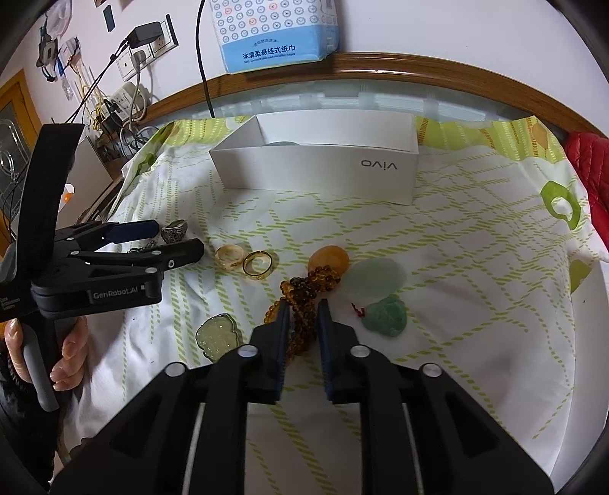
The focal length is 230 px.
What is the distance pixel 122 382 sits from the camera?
0.11 m

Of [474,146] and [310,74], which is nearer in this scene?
[474,146]

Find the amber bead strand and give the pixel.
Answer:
(305, 301)

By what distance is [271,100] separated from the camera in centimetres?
34.4

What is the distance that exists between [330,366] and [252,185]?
0.609 feet

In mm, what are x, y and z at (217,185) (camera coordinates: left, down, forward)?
(94, -71, 241)

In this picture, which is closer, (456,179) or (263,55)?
(456,179)

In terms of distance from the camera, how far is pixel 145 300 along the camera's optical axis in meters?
0.10

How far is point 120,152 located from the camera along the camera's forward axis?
1.882 ft

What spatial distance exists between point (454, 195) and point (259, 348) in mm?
188

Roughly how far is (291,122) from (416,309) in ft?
0.77

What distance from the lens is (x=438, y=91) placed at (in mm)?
227

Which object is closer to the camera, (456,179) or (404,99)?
(456,179)

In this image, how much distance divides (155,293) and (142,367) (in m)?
0.07

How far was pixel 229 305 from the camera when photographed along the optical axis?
0.463 ft

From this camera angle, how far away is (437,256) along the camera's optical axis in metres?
0.14

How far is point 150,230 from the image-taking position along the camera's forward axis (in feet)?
0.65

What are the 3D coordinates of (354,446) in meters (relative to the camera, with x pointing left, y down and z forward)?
(-0.025, 0.092, 0.079)
